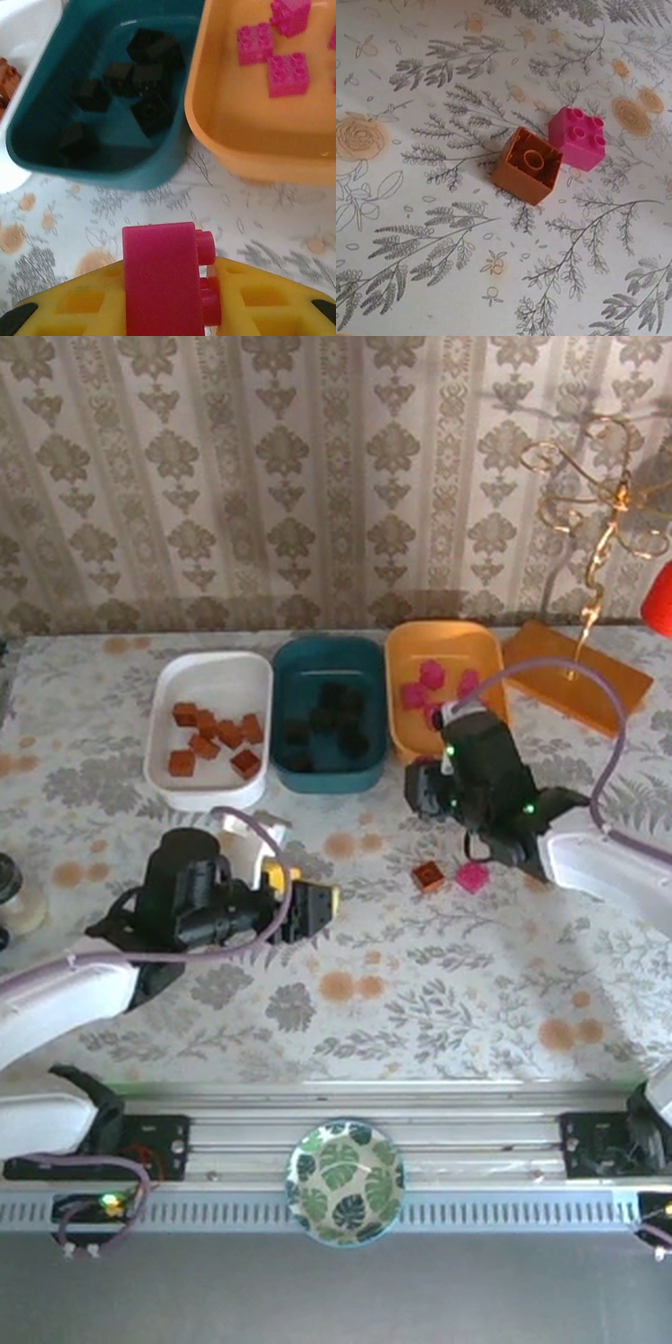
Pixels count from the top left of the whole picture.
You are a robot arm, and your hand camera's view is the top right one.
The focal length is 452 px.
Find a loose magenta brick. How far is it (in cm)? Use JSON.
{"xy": [579, 136], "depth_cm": 28.0}
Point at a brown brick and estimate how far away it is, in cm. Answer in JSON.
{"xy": [528, 164], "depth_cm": 24.9}
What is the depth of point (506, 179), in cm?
24.9
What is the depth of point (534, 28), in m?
0.36
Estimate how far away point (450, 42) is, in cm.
30.4
